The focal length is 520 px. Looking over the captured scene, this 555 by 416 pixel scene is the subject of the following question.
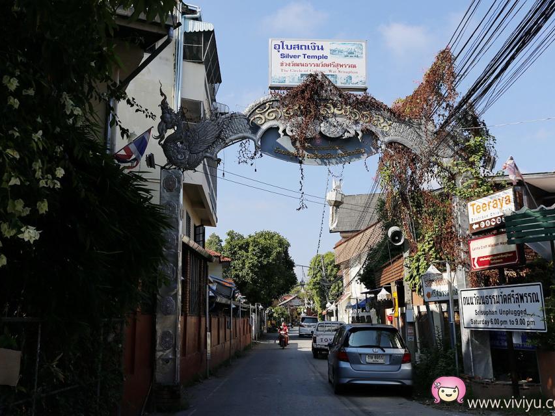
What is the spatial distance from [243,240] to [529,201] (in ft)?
103

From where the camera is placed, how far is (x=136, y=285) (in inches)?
264

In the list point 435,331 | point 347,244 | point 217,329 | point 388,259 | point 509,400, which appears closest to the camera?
point 509,400

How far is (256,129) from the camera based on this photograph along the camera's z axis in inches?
504

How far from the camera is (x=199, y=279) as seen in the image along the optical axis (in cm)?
1762

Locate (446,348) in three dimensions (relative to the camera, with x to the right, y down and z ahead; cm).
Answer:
(404, 335, 1258)

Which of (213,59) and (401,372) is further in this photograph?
(213,59)

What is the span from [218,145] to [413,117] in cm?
486

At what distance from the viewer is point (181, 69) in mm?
19971

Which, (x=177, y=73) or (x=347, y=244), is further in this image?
(x=347, y=244)

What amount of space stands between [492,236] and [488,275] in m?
1.11

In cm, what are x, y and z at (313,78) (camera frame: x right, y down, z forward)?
(87, -314, 1273)

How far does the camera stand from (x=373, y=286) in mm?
29250

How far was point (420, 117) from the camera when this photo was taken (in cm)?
1301

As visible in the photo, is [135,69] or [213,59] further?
[213,59]

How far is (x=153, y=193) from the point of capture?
60.3 ft

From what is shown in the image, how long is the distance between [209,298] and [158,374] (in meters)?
10.7

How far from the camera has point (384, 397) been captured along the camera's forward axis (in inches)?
461

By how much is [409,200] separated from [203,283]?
813 cm

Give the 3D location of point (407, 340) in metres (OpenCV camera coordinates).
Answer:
(3.80, 3.87, 15.36)

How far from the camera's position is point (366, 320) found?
4044 cm

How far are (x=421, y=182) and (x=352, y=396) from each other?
548 centimetres

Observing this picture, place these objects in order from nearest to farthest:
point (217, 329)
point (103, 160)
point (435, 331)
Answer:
point (103, 160) < point (435, 331) < point (217, 329)
